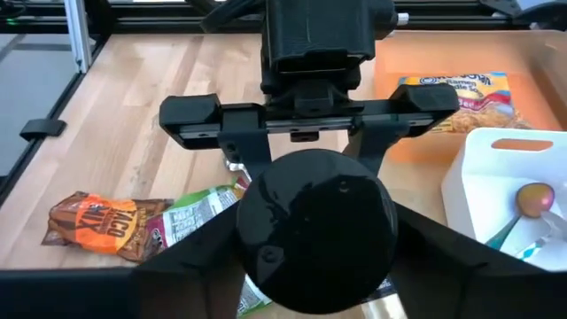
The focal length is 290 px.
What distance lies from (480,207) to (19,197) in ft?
1.84

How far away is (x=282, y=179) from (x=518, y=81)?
500 millimetres

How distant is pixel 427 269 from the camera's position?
0.07 m

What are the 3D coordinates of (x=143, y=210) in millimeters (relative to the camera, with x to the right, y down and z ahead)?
(-164, 57, 331)

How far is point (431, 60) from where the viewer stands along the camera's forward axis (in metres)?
0.42

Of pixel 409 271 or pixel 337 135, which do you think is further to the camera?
pixel 337 135

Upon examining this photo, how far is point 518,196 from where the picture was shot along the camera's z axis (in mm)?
315

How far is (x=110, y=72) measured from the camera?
1.581 feet

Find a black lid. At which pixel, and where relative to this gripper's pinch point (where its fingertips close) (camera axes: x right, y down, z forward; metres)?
(314, 226), offset (-0.003, -0.001, -0.032)

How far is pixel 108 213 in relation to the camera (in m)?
0.32

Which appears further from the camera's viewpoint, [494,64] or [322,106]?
[494,64]

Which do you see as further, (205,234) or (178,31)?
(178,31)

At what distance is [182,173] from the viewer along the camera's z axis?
14.53 inches

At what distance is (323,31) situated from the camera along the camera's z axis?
126mm

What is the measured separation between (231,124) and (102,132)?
33.9 cm

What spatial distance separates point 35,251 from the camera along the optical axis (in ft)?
1.05

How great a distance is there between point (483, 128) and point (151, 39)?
544mm

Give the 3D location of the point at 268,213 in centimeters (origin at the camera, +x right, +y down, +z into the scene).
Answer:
(-0.4, 1.4, 7.8)
